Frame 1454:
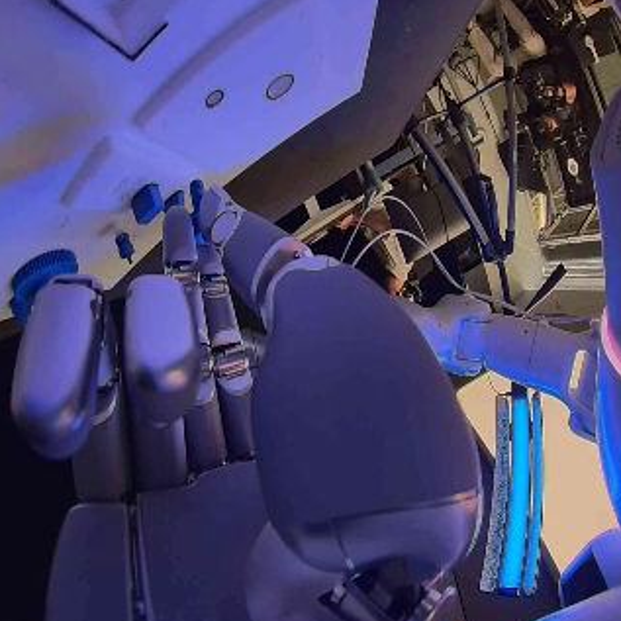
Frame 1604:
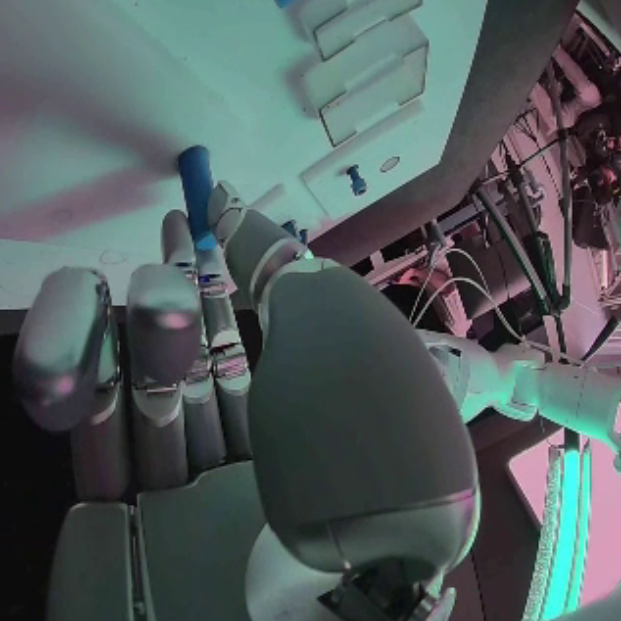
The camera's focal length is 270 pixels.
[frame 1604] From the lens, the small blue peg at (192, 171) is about 11.3 cm away.
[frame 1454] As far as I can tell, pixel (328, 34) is 13.8 cm from the camera.
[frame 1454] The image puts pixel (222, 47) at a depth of 10.2 cm.
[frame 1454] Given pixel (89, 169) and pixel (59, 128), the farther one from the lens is pixel (89, 169).
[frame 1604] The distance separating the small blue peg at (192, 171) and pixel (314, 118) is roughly 8.7 cm.
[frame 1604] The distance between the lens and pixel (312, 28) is 8.9 cm.
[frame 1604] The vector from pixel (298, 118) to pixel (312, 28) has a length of 6.0 cm.
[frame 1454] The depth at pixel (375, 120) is 36.8 cm.
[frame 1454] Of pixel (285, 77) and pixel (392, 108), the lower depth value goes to pixel (285, 77).
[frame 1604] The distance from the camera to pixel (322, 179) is 21.8 cm.
